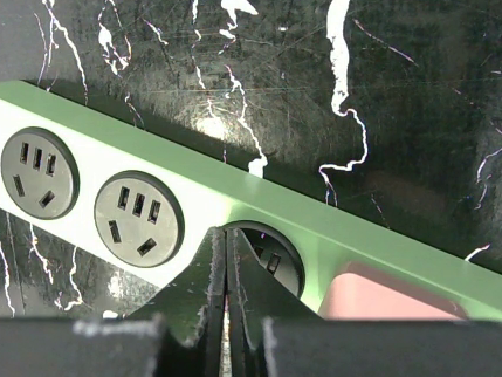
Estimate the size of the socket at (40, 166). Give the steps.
Real span ≈ 3.5 cm
Endpoints: (40, 129), (40, 218)
Span in pixels = 218 - 129 = 89 px
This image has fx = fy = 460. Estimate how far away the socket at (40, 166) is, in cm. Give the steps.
Depth = focal length · real span / span in pixels = 460 · 3.5 / 89 = 18.1 cm
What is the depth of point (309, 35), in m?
0.158
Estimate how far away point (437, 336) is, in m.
0.033
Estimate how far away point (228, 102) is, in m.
0.174
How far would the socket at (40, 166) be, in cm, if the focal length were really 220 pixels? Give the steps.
Depth = focal length · real span / span in pixels = 220 · 3.5 / 89 = 8.7 cm
